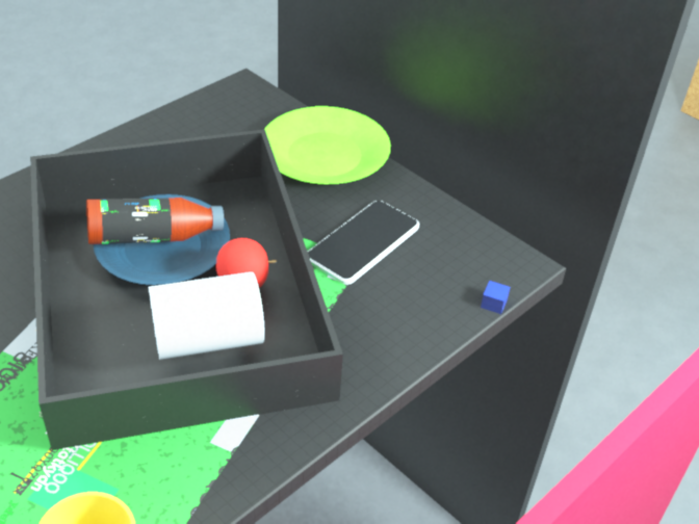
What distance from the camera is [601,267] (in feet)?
4.078

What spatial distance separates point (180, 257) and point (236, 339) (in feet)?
0.683

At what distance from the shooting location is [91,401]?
0.901 meters

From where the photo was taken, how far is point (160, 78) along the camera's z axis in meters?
2.883

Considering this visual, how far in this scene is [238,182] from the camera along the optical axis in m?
1.260

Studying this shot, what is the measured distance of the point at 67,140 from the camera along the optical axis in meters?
2.625

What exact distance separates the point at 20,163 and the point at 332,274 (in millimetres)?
1681

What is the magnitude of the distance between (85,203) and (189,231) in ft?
0.584

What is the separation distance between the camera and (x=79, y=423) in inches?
36.13

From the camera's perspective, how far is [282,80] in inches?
61.29

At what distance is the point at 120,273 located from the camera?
1.095m

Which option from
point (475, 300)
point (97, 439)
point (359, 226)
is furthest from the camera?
point (359, 226)

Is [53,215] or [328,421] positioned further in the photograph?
[53,215]

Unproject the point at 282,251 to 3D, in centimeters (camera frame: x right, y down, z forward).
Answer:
(-8.3, -1.4, 116.5)

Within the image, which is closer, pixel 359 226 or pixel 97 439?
pixel 97 439

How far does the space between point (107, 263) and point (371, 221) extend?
0.336 metres

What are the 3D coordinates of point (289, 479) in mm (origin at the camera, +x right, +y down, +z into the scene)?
(-59, 216, 928)
